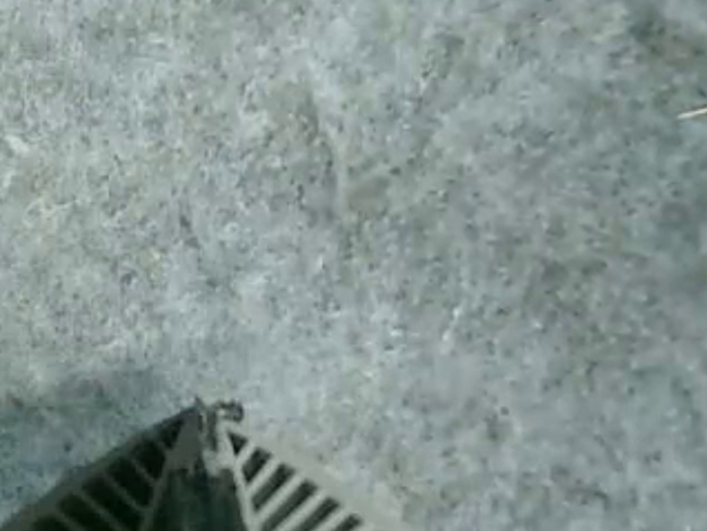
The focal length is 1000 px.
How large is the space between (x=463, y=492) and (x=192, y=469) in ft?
0.117

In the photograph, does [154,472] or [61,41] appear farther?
[61,41]

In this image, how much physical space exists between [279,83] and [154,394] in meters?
0.046

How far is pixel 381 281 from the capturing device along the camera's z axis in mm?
135

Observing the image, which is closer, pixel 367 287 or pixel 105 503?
pixel 105 503

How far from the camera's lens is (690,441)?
0.131m

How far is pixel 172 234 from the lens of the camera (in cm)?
13.7

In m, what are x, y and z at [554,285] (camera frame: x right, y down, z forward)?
(0.026, 0.003, 0.134)

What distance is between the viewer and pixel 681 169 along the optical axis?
0.447 ft

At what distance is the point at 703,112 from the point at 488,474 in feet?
0.179

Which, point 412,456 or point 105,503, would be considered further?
point 412,456

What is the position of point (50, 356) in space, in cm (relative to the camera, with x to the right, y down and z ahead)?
(-4.2, 1.3, 13.4)

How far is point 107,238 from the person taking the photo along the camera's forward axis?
137 millimetres

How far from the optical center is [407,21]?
5.54 inches

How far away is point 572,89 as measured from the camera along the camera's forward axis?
13.8 cm

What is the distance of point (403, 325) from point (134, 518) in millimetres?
45

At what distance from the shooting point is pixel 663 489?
13.0 centimetres

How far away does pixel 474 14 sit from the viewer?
0.461 ft

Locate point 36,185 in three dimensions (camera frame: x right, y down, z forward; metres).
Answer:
(-0.045, -0.011, 0.138)
